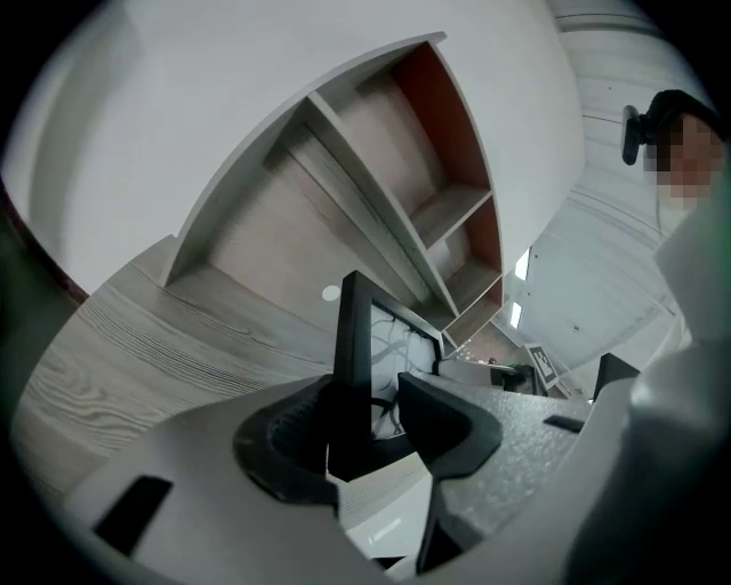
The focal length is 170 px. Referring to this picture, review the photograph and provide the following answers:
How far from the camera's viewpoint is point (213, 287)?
10.64 inches

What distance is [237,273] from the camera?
335 millimetres

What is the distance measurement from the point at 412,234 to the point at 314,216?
209 mm

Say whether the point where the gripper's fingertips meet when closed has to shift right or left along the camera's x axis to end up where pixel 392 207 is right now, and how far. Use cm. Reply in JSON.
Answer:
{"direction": "right", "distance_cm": 2.9}

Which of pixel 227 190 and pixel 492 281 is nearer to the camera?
pixel 227 190

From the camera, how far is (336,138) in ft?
0.63

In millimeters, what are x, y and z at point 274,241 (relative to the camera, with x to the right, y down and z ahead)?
(-201, -107, 337)

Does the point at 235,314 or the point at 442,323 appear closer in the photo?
the point at 235,314

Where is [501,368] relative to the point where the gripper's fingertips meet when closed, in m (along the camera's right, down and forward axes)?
(0.133, 0.028, 0.036)

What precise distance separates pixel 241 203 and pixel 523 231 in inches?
43.38

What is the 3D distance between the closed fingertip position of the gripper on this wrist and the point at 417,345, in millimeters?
42

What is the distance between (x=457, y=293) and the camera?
55.4 cm

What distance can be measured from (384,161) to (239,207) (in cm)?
30.9

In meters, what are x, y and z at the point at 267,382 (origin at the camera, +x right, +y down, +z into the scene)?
(-0.171, 0.156, 0.251)

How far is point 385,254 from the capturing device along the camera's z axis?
45.2 centimetres

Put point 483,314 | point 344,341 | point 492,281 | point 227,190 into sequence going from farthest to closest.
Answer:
point 483,314 → point 492,281 → point 227,190 → point 344,341

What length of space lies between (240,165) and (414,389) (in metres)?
0.32

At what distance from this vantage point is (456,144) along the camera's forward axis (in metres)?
0.26

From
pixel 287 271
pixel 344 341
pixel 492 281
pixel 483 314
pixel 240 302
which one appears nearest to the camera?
pixel 344 341

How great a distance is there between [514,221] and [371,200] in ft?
2.30

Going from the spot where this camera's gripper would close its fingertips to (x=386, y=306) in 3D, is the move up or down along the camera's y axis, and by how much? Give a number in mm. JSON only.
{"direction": "up", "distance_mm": 43}

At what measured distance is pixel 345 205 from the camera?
0.35 metres

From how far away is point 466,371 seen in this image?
0.487 feet

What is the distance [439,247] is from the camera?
19.61 inches

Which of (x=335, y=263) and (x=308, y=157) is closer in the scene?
(x=308, y=157)

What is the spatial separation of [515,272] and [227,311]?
331.3cm

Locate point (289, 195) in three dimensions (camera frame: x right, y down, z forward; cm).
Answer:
(-15.6, -18.9, 30.0)
